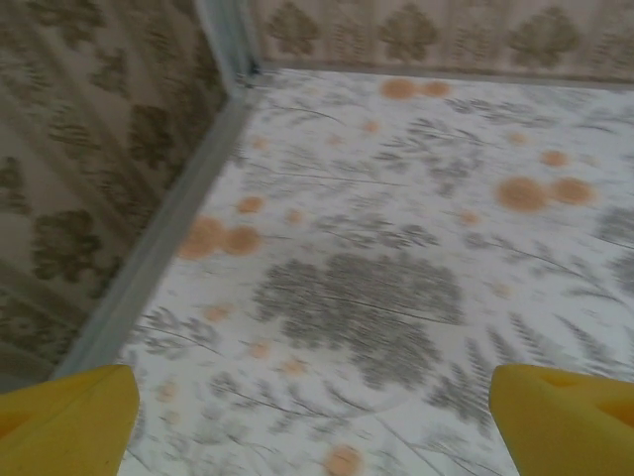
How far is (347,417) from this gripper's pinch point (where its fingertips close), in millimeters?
173

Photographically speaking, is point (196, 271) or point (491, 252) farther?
point (196, 271)

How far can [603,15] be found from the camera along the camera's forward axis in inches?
14.65

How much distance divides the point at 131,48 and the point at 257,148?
14.8 centimetres

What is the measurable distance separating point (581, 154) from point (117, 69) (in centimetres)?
42.9

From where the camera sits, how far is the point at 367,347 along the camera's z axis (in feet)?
0.885

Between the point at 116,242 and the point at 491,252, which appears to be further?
the point at 116,242

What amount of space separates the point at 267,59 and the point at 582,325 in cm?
46.9

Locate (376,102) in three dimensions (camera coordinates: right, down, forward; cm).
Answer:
(6.1, -14.7, 41.6)

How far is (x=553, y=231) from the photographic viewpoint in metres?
0.303

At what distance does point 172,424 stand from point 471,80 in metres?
0.430

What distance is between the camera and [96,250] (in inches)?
14.27

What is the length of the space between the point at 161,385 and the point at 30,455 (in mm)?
231

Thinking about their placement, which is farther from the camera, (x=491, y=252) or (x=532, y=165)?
(x=532, y=165)

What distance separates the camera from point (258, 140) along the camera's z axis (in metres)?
0.405

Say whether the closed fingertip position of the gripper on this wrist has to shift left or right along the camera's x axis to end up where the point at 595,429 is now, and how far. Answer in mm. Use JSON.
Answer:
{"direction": "right", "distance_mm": 48}

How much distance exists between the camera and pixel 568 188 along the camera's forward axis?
324mm

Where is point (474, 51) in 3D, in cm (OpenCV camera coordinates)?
(17.5, -21.3, 43.5)

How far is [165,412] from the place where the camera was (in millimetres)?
262

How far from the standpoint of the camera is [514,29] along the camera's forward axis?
40.5 cm

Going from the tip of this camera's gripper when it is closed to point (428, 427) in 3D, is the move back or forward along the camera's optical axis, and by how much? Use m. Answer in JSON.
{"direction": "forward", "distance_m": 0.144}

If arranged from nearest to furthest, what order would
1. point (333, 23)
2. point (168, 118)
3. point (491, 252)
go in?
point (491, 252) → point (168, 118) → point (333, 23)

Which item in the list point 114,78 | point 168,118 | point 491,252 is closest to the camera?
point 491,252

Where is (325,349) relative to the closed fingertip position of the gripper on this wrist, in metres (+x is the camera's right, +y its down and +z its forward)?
(0.002, 0.044, 0.179)

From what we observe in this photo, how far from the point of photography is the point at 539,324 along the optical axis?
0.264 m

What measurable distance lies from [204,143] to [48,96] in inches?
6.16

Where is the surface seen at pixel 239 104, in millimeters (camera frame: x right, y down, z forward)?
(-98, -161, 464)
